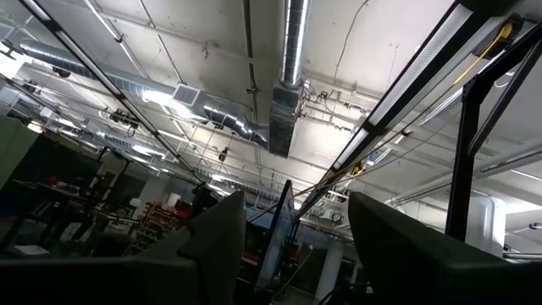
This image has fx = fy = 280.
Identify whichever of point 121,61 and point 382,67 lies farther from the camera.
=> Point 121,61.
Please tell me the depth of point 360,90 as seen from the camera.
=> 2.13 m.
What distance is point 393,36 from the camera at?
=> 1.64 m.
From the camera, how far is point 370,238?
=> 0.09 m.
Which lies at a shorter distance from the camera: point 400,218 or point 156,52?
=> Point 400,218.
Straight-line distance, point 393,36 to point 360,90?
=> 0.53 m.
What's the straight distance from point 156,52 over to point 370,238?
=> 2.80 m.
